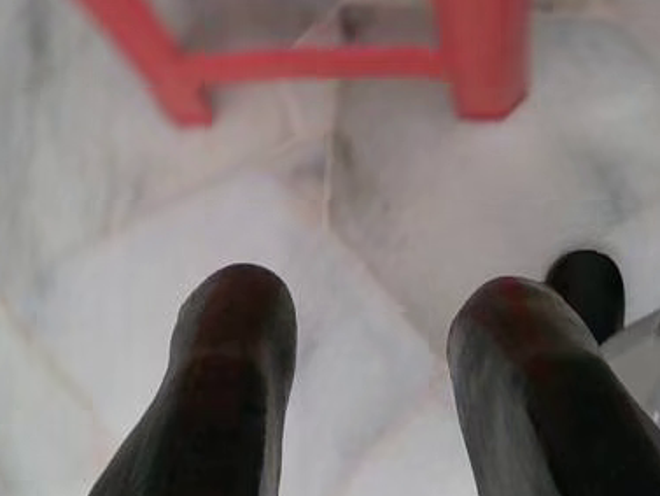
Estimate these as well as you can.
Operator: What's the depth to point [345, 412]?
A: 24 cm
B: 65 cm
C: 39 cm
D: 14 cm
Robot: B
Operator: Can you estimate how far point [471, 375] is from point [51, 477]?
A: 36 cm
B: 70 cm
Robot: B
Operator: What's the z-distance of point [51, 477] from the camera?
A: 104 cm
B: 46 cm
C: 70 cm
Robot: C
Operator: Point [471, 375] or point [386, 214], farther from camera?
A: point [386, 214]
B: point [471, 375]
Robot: A
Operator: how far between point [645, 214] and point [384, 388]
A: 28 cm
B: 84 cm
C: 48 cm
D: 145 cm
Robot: A
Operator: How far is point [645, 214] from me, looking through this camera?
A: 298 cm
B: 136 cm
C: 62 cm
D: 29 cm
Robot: C
